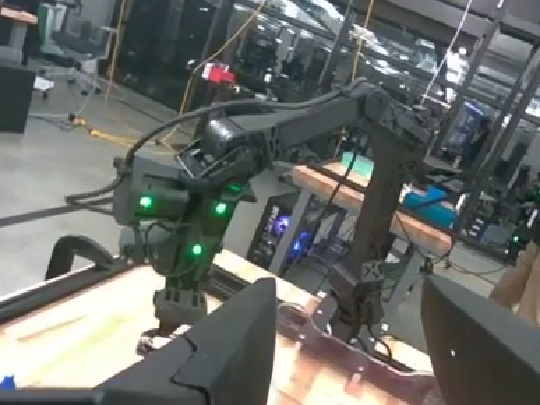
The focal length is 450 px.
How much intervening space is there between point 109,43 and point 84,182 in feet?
8.83

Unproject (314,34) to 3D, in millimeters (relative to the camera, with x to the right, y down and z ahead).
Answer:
(493, -1813, 4896)

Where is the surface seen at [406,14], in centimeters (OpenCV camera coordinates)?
(140.5, -192.0, 454.3)

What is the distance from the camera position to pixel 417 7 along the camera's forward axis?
14.765 feet

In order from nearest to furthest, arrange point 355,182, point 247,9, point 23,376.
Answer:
1. point 23,376
2. point 355,182
3. point 247,9

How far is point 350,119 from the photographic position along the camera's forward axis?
56.3cm

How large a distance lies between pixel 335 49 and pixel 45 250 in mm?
3576

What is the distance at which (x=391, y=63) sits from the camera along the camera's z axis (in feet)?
15.30

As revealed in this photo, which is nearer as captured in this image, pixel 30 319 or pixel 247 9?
pixel 30 319

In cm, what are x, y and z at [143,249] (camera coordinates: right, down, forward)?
(-14.1, 5.3, 52.2)

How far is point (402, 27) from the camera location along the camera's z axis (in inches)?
179.95

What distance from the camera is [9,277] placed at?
84.63 inches

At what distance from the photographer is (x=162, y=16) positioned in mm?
5495

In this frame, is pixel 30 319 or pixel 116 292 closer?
pixel 30 319

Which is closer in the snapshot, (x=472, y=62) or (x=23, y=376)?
(x=23, y=376)

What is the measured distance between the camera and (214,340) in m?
0.07

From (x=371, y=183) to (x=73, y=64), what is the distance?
5541 mm

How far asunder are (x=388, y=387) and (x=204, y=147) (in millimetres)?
485

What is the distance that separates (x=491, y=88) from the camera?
434.3 cm

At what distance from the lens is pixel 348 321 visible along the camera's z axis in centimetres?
73.8

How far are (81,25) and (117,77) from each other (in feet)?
2.31

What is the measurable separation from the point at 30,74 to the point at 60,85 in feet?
6.91

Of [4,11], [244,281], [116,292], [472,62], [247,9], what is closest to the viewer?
[116,292]
